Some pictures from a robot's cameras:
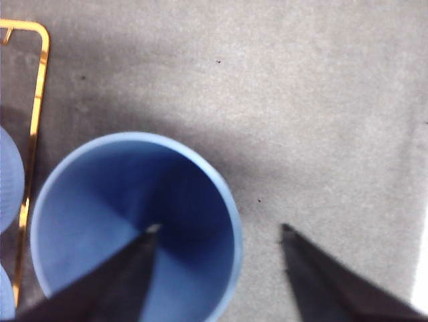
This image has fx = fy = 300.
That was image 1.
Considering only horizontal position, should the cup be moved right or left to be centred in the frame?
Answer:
right
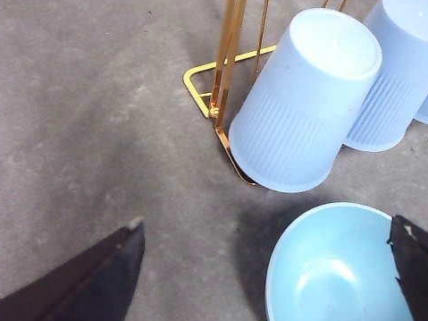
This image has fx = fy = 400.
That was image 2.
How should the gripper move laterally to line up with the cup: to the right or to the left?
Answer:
right
